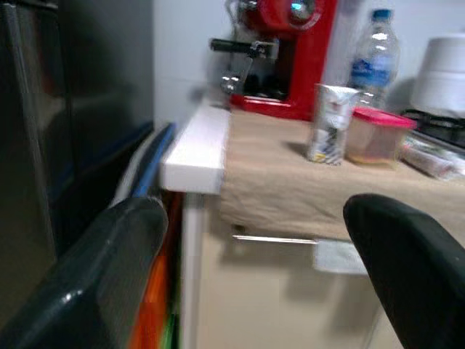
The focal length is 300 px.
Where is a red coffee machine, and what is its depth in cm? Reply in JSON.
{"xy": [293, 28], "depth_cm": 55.8}
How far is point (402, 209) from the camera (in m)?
0.08
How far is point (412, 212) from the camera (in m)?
0.07
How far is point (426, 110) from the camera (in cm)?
65.4
